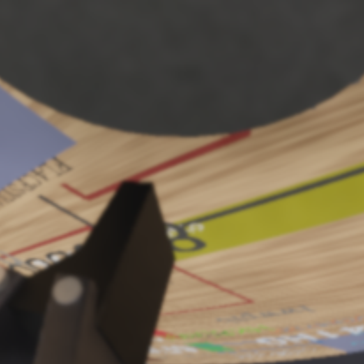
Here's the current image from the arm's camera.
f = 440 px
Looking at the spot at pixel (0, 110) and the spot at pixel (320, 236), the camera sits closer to the spot at pixel (0, 110).
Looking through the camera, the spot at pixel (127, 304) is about 2.9 inches away.
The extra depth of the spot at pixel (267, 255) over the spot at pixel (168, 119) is 2.7 inches.
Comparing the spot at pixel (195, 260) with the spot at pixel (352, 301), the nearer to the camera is the spot at pixel (195, 260).
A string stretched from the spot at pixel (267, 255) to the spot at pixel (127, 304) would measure 4.0 inches.
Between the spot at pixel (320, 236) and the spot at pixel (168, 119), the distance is 3.1 inches.
